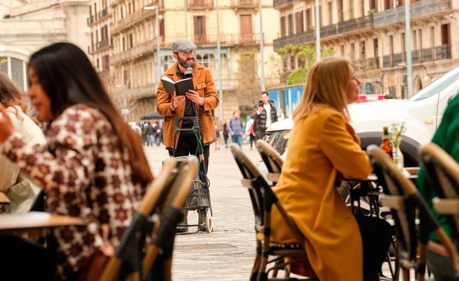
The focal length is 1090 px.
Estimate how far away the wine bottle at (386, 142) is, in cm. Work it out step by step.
Opposite edges: (384, 126), (391, 157)
True span ≈ 19.9 cm
Span in pixels = √((391 − 384)² + (157 − 126)²) = 32 px
Distance = focal length × true span ÷ span in pixels = 1090 × 19.9 ÷ 32 = 677.8 cm
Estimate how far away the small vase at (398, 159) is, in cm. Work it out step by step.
Opposite edges: (397, 146), (400, 170)
True span ≈ 14.8 cm
Span in pixels = √((400 − 397)² + (170 − 146)²) = 24 px
Distance = focal length × true span ÷ span in pixels = 1090 × 14.8 ÷ 24 = 672.2 cm
